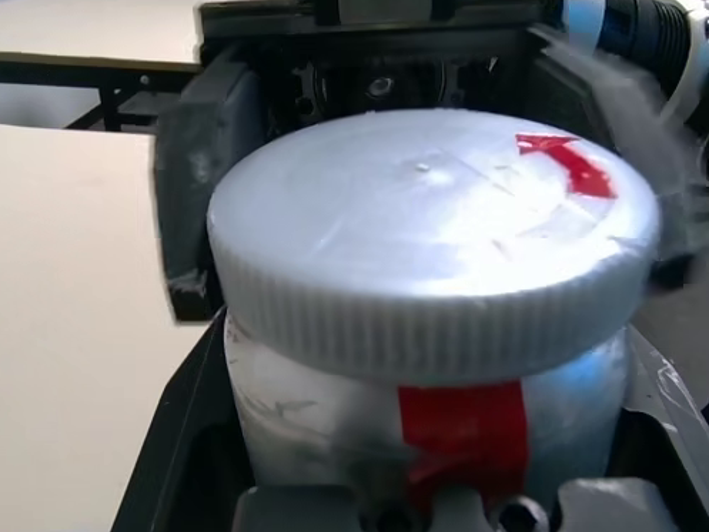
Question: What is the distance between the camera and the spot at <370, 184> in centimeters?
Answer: 8.0

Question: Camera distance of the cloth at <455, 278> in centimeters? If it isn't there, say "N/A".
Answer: N/A

